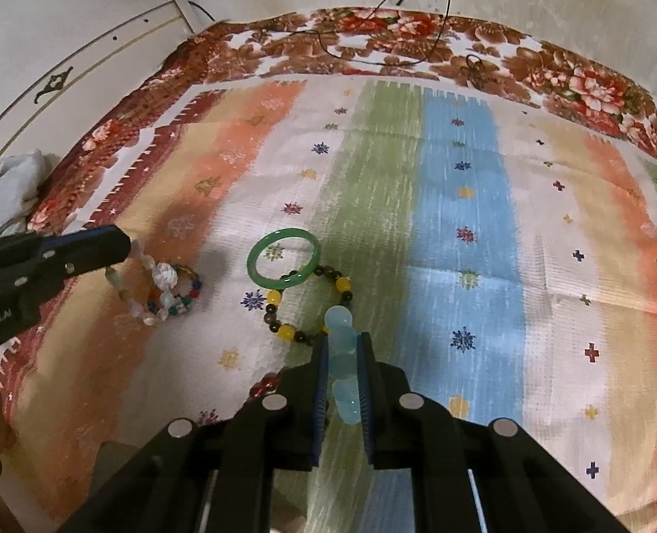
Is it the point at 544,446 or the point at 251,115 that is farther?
the point at 251,115

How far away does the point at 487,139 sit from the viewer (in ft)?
1.261

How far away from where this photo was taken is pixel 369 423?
0.241 feet

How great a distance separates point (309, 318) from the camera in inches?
10.31

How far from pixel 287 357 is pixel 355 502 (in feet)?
0.431

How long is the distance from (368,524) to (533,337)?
209 millimetres

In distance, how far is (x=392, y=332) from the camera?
0.813ft

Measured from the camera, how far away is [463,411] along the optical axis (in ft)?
0.661

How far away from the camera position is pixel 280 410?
0.075 m

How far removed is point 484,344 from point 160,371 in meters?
0.290

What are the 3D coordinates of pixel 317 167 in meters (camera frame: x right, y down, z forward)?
(-0.014, -0.125, 0.373)

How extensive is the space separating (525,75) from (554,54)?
6.05 inches

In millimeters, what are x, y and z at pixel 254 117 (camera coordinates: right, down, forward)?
(-128, -252, 464)

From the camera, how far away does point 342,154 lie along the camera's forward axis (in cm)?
38.3

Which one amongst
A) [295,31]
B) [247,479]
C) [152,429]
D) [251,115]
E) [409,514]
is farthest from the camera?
[295,31]

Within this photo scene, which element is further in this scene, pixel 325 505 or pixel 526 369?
pixel 526 369

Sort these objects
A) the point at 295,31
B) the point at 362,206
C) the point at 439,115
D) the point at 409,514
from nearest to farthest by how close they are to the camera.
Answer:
1. the point at 409,514
2. the point at 362,206
3. the point at 439,115
4. the point at 295,31

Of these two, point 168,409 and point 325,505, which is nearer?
point 325,505

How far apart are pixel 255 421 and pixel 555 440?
251mm

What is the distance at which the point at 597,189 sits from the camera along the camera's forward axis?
0.314 meters

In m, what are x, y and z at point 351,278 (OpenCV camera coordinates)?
(0.021, 0.011, 0.280)

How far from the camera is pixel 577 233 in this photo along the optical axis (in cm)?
27.7

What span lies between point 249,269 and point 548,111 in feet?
2.080
